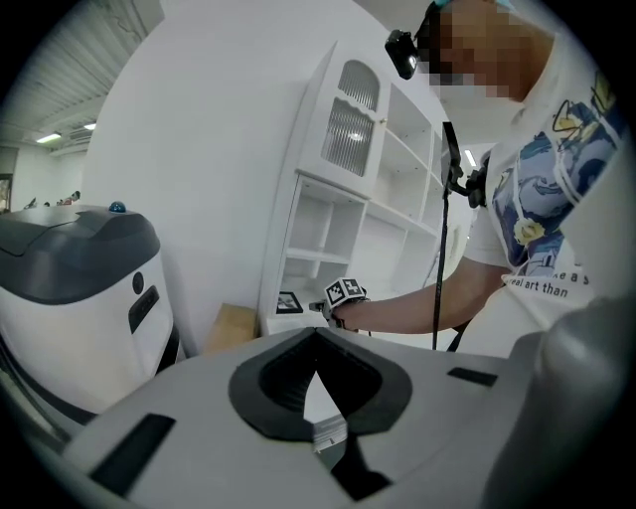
Input: Guess how far the spot at 205,254 is from the lens. Roughly is fine.
Output: 57 centimetres.
Input: What is the true 3D distance from the spot at 360,322 to the spot at 375,246? Roughly is fine.
Output: 68 centimetres.
Input: Would you say the spot at 359,253 lies more than 200 centimetres from where the camera is?
Output: No.
Input: Depth estimate for the spot at 334,202, please. Roughly is fine.
Output: 66 centimetres.
Input: Find the depth of the spot at 360,322. Roughly is fine.
Output: 35 centimetres.
Input: Measure the spot at 285,242 to the spot at 359,253, straight line. Roughly is fine.
Output: 56 centimetres.
